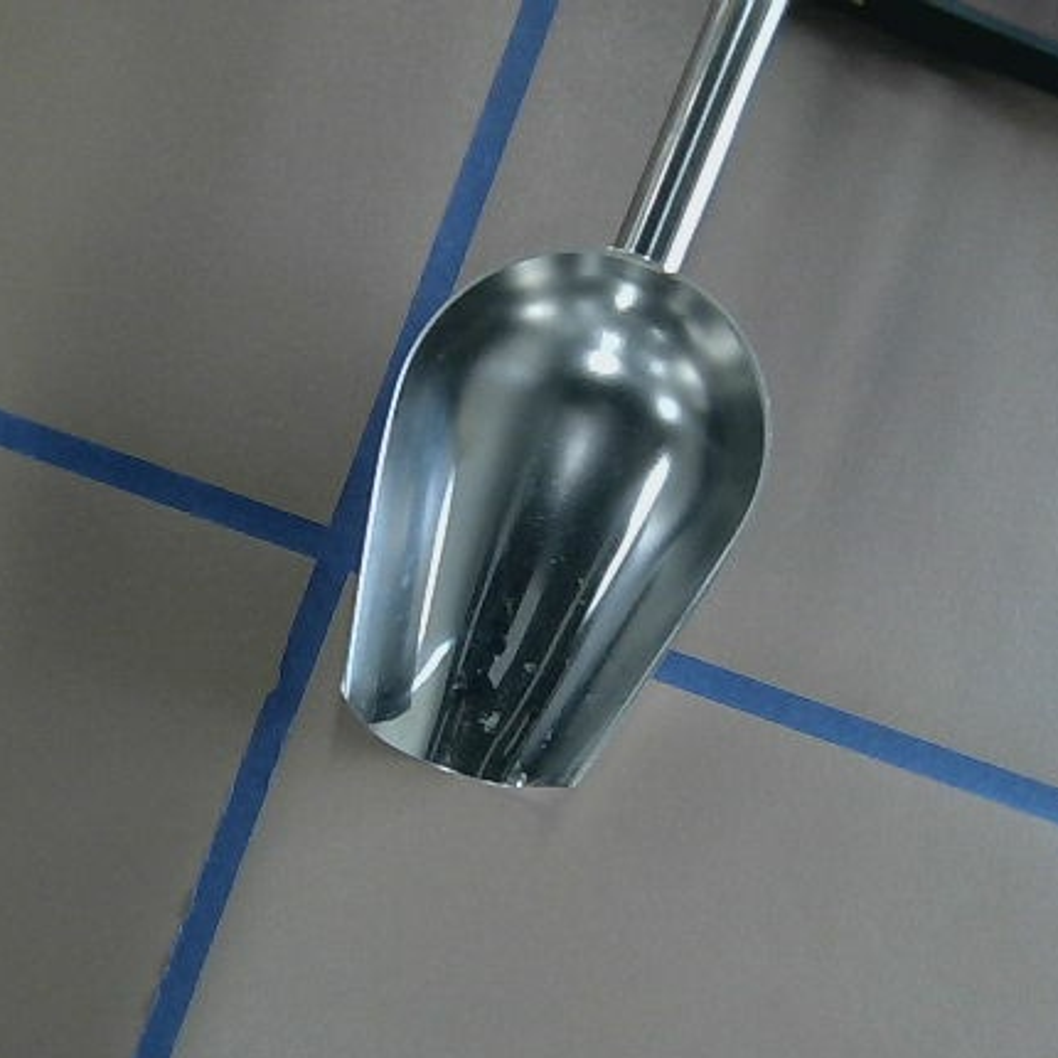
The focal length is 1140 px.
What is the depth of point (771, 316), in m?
0.329
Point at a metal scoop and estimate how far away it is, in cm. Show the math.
Location: (559, 530)
Endpoints: (417, 344), (765, 420)
Size in pixels = sqrt((765 - 417)**2 + (420 - 344)**2) = 356 px
Real size ~ 9.0 cm
Distance = focal length * real size / size in pixels = 1140 * 9.0 / 356 = 28.8 cm
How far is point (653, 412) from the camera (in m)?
0.288
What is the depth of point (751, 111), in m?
0.329
